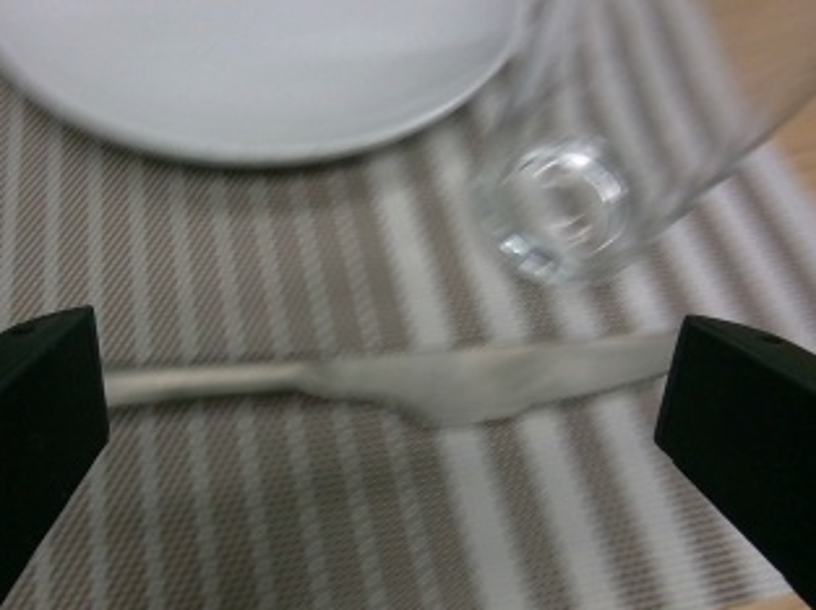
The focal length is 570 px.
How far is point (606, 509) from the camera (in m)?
0.147
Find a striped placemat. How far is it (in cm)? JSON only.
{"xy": [285, 509], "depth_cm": 14.3}
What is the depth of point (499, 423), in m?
0.155
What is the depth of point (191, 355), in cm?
15.9
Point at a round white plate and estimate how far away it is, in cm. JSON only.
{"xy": [207, 82], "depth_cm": 19.6}
